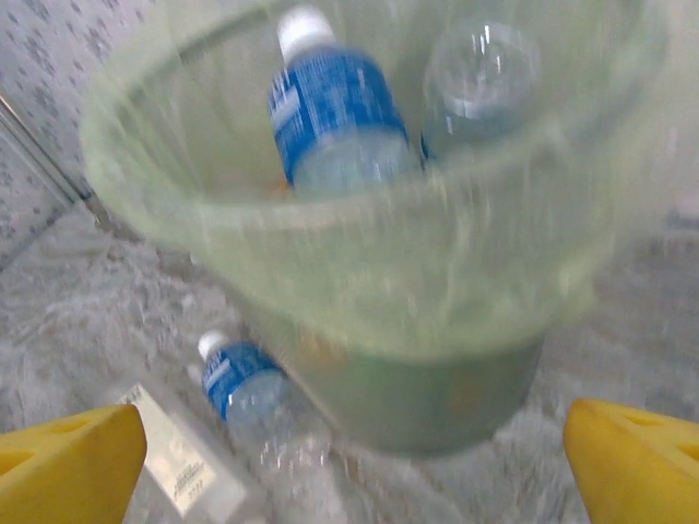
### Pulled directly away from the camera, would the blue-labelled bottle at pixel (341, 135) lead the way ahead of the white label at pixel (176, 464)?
no

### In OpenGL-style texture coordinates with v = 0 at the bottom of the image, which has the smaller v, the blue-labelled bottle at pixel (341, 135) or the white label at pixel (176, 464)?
the white label

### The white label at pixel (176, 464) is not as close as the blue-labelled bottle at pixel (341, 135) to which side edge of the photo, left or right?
right

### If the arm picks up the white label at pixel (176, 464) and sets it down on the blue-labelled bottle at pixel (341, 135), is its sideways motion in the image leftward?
no

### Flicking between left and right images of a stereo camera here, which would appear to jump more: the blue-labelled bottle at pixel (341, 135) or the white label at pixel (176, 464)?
the blue-labelled bottle

